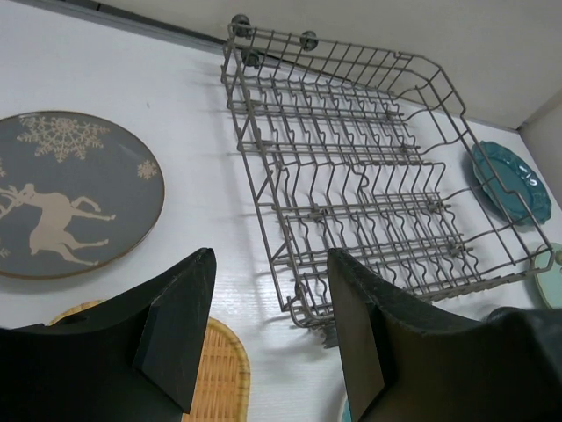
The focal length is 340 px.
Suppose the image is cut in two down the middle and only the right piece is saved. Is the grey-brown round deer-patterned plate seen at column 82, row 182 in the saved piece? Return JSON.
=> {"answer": "no"}
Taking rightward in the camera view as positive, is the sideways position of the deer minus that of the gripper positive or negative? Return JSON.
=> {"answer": "negative"}
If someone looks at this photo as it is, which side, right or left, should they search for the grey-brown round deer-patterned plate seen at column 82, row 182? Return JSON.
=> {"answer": "left"}
